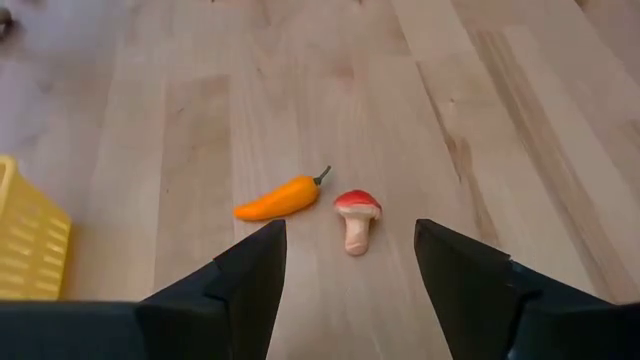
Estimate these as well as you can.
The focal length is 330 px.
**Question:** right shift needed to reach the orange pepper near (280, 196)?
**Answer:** Nope.

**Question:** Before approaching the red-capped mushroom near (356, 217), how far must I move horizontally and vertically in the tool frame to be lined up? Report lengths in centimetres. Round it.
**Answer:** Right by 1cm, then down by 2cm.

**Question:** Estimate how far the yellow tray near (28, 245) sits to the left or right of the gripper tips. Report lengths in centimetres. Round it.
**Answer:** Left by 15cm.

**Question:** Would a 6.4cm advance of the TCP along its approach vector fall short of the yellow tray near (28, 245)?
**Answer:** Nope.

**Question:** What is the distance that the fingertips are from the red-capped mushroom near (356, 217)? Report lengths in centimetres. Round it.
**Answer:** Around 7cm.

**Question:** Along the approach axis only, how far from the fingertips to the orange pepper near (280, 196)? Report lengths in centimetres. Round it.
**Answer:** Around 8cm.

